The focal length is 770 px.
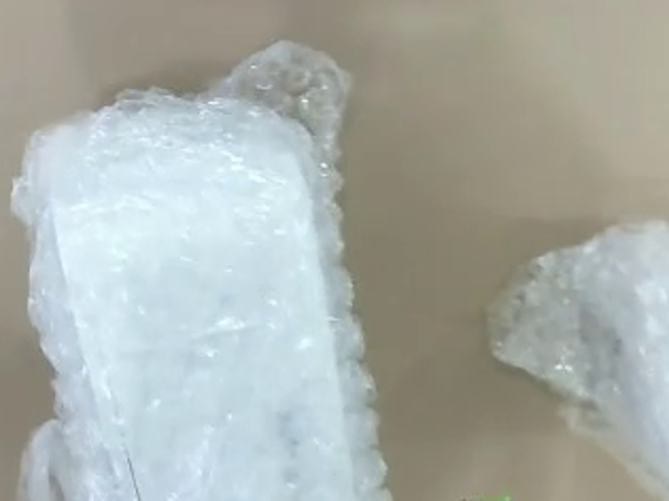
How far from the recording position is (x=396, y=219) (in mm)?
215

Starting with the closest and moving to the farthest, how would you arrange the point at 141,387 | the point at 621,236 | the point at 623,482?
the point at 141,387 → the point at 621,236 → the point at 623,482

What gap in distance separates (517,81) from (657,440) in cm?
10.3

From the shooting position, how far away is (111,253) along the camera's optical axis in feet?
0.42

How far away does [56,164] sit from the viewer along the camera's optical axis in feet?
0.43

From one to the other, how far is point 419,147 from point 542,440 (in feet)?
0.33

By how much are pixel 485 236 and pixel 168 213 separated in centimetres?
11.4

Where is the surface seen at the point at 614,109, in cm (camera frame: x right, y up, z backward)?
(8.2, 4.2, -21.4)

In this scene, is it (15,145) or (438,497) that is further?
(438,497)

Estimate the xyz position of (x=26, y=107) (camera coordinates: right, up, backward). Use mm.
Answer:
(-84, 41, -199)

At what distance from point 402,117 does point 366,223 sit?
31 mm

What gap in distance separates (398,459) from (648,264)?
100 millimetres

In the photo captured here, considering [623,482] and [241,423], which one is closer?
[241,423]

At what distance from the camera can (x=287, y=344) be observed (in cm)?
13.5

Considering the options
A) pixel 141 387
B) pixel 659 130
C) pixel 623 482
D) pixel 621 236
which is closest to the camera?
pixel 141 387

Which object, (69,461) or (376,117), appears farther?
(376,117)

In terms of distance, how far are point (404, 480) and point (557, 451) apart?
50 mm

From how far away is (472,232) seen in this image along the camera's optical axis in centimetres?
21.8

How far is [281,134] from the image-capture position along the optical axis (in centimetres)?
13.8

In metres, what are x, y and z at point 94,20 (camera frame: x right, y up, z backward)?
(-0.063, 0.064, -0.197)

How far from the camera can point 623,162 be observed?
0.713 ft

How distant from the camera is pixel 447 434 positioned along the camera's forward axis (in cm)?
22.9

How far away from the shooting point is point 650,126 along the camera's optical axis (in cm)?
21.6
